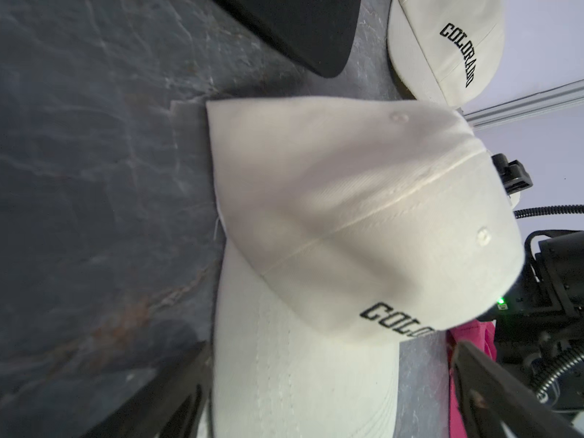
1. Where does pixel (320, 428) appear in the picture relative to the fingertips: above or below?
Below
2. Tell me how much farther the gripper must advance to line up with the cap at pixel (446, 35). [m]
0.268 m
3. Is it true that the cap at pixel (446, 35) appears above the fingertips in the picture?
Yes
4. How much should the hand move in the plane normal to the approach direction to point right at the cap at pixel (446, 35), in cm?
Right: 13.4 cm, up: 13.2 cm
